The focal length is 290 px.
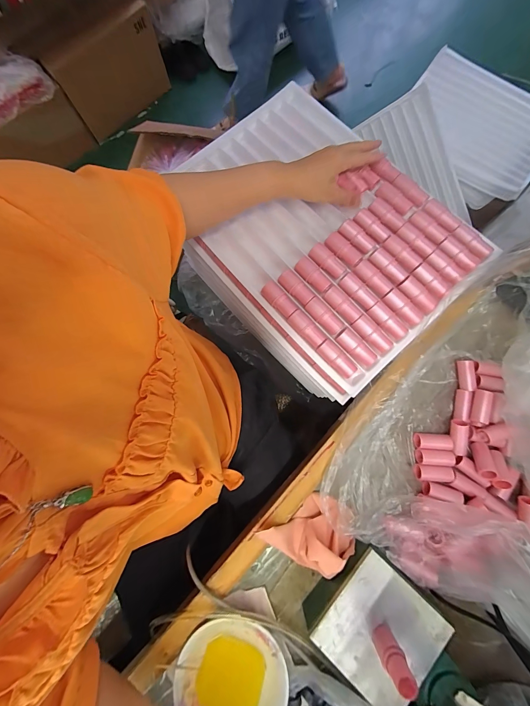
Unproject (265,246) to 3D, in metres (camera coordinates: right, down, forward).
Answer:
(-0.002, -0.171, 0.425)

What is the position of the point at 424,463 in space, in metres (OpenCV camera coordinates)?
(0.223, 0.149, 0.435)

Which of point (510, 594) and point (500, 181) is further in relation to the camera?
point (500, 181)

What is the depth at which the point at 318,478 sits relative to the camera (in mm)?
420

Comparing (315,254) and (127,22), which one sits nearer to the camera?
(315,254)

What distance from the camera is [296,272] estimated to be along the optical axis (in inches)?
16.16

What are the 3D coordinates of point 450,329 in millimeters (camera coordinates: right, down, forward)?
(282, -42, 446)

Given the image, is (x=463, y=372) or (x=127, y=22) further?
(x=127, y=22)

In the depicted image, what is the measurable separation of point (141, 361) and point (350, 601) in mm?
388

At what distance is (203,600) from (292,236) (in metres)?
0.51

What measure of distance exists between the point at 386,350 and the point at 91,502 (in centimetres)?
36.6

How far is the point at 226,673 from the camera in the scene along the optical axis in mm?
405

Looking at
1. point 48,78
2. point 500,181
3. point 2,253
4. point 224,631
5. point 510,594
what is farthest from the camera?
point 48,78

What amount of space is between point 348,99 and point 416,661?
6.796 ft

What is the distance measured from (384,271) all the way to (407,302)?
2.11 inches

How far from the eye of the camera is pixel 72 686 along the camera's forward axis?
0.29m

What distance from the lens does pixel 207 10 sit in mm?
1214

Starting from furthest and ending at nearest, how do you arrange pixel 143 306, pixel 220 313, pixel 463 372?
pixel 220 313 > pixel 463 372 > pixel 143 306

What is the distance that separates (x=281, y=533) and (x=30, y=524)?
1.028 ft

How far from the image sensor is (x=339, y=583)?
39.6 centimetres

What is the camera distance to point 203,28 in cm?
131.6

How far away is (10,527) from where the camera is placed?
0.496 feet

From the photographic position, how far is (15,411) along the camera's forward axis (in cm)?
14.1
